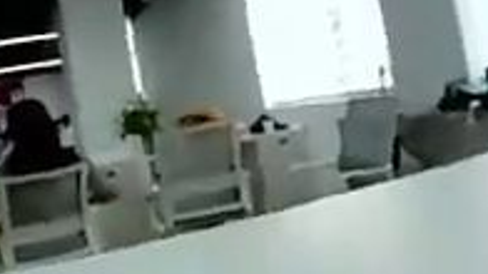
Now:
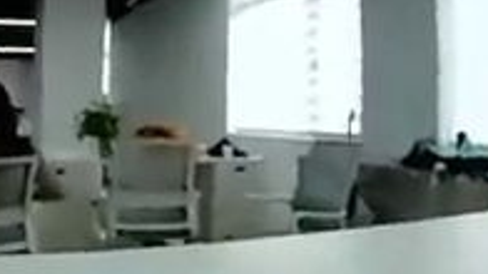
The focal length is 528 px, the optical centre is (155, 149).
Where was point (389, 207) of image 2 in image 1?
[432, 153]
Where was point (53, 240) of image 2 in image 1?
[113, 240]
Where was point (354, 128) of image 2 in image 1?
[386, 81]
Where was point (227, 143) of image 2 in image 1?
[267, 118]
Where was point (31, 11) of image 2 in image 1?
[50, 24]
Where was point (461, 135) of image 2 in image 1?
out of view
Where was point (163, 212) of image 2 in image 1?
[215, 196]
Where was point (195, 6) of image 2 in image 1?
out of view
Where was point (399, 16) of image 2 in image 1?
out of view
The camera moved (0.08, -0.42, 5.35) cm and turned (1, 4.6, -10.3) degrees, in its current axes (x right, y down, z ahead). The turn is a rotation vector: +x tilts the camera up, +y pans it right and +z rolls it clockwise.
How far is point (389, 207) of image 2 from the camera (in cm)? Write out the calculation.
Same point in image 1: (432, 153)
Lens distortion: too large to triangulate
Depth by eye ≈ 235.7 cm
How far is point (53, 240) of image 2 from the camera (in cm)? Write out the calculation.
Same point in image 1: (113, 240)
Lens distortion: small
With the camera's turn undone = (113, 240) rotated by (-1, -4.6, 10.3) degrees = (53, 238)
Parallax in y = 238 - 240 = -2 px, too small to triangulate
Depth by eye ≈ 309.4 cm
